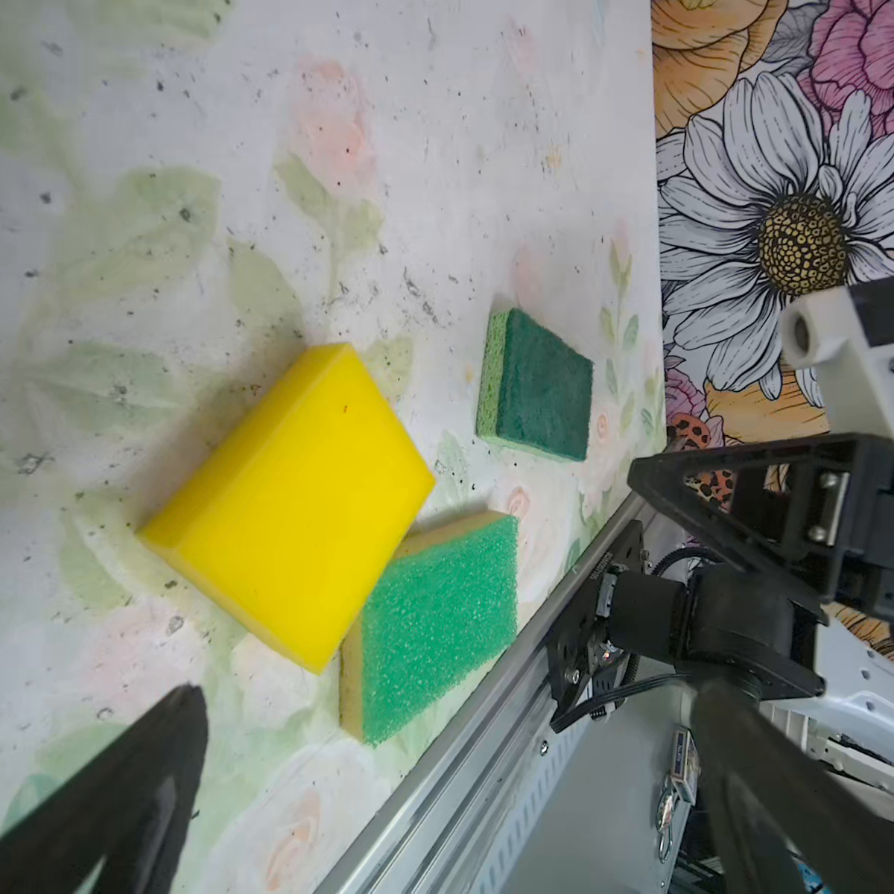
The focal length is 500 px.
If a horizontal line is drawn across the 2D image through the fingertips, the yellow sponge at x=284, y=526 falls above it.
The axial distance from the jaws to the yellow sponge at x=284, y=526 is 6.7 centimetres.
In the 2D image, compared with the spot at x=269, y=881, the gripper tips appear higher.
